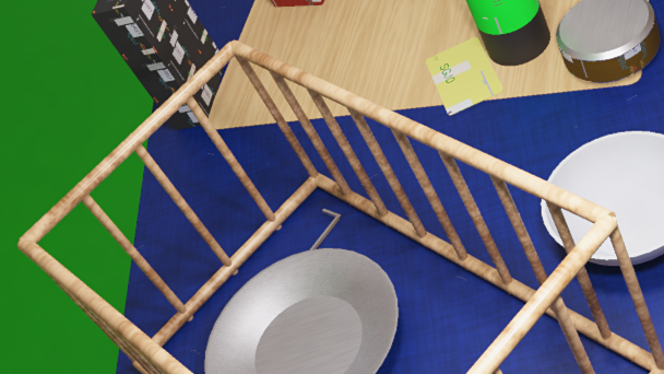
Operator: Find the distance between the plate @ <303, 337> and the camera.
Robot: approximately 35.4 inches
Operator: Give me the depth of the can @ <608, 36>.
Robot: approximately 36.8 inches
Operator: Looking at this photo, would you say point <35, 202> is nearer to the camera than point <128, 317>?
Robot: no
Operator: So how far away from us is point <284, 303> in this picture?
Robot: approximately 36.6 inches
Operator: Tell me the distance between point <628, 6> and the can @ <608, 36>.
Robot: approximately 1.5 inches
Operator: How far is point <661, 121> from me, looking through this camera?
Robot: approximately 35.4 inches
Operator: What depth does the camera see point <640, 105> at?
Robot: approximately 36.2 inches
